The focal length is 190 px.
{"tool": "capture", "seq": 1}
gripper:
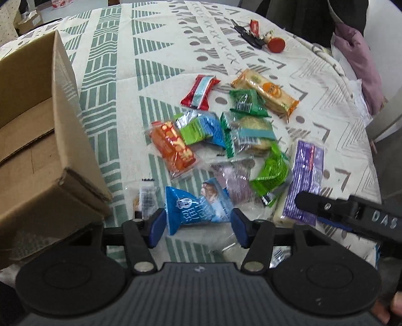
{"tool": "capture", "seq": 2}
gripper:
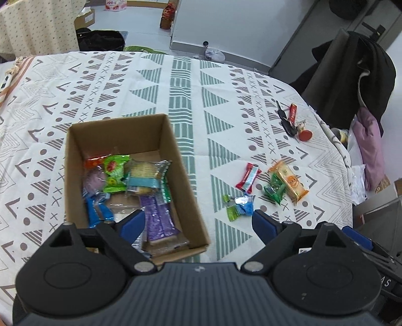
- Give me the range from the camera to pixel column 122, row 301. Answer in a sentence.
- I'd say 41 mm.
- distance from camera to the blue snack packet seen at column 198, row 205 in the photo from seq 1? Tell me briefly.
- 160 mm from the camera.
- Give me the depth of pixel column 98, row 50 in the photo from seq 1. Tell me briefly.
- Around 247 mm.
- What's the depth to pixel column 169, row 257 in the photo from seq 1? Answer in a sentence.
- Its depth is about 151 mm.
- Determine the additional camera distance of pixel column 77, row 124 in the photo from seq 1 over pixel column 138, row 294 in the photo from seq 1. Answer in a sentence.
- My estimate is 75 mm.
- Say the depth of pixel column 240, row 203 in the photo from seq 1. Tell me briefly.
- Looks like 179 mm.
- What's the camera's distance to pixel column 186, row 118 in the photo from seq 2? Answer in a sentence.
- I'd say 407 mm.
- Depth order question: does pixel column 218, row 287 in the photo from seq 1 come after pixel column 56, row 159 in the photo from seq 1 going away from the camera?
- No
